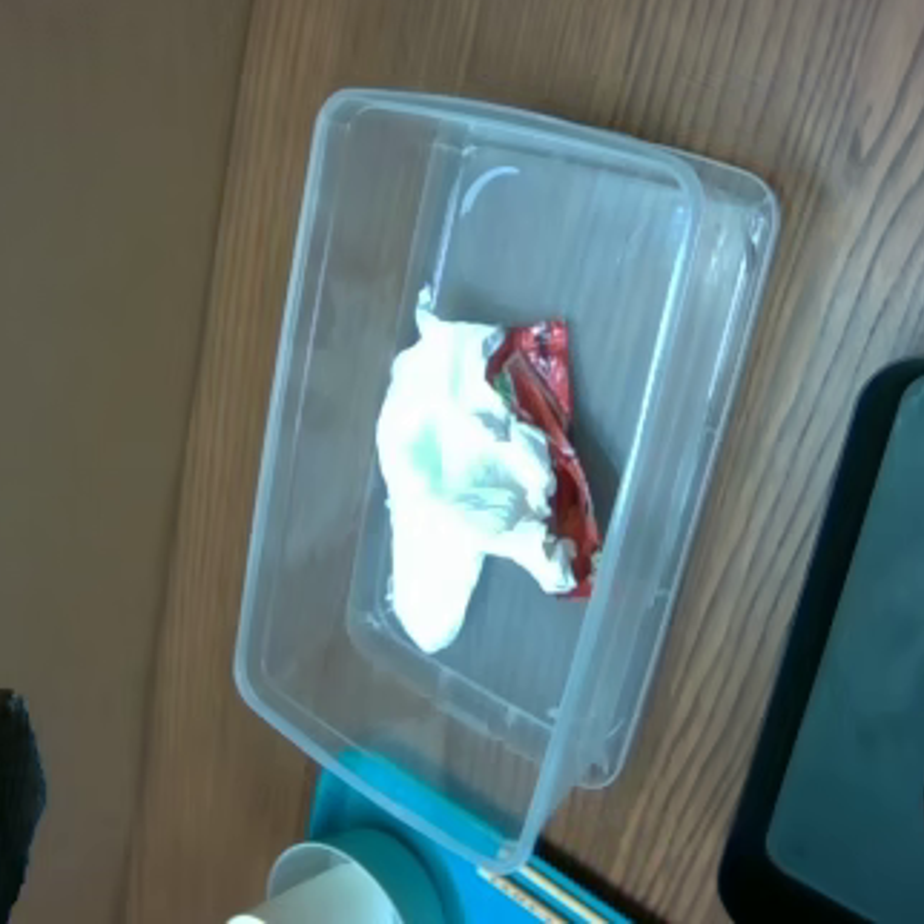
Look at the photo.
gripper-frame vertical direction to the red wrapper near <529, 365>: down
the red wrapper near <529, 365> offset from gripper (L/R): 2.2 centimetres to the right
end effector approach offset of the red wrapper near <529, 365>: 36.1 centimetres
